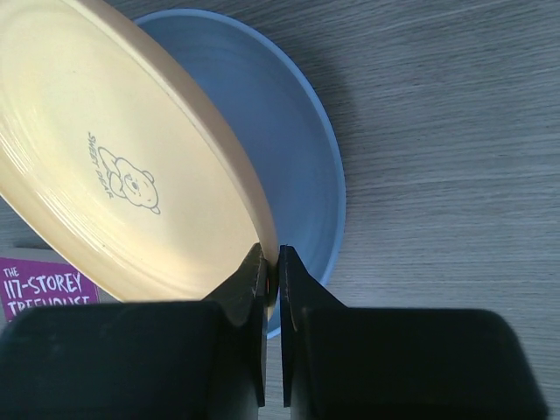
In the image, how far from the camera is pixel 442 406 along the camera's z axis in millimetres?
29

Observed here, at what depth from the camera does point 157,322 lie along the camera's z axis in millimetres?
34

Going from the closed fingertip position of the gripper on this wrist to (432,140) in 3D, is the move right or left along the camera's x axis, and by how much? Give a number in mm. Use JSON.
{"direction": "right", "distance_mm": 89}

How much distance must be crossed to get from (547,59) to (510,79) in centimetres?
1.7

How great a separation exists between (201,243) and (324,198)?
0.075 metres

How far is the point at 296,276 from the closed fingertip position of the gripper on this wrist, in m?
0.047

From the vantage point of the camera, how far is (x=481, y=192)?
19.3 cm

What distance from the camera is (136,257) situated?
208mm

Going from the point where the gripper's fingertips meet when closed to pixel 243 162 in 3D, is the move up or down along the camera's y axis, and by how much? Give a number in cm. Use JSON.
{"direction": "up", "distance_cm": 3.3}

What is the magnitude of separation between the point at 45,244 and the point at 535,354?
37.3cm

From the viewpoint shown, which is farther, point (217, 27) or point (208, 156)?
point (217, 27)

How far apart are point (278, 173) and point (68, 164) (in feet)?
0.389

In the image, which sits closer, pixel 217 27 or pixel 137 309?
pixel 137 309

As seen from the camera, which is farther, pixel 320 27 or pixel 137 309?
pixel 320 27

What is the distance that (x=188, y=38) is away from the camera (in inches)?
7.20

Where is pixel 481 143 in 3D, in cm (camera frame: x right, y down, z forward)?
(11.1, -3.7, 18.8)

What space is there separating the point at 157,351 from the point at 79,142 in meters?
0.171

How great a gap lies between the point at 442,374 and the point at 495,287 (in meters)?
0.208

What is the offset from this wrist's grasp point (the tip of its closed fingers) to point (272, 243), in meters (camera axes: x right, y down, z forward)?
(0.000, -0.006, -0.028)

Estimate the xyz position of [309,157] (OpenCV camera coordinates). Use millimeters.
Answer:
(16, -30, 199)

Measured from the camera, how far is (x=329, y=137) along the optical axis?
0.590 ft

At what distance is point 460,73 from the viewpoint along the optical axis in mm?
183

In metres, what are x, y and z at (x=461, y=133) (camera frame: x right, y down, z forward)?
(0.100, -0.042, 0.190)

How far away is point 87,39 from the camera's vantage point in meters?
0.118

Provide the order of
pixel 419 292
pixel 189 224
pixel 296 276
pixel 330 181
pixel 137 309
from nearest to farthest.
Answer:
1. pixel 137 309
2. pixel 296 276
3. pixel 189 224
4. pixel 330 181
5. pixel 419 292

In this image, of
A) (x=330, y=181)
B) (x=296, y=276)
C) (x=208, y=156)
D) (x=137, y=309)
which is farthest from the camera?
(x=330, y=181)

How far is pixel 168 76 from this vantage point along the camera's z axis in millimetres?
92
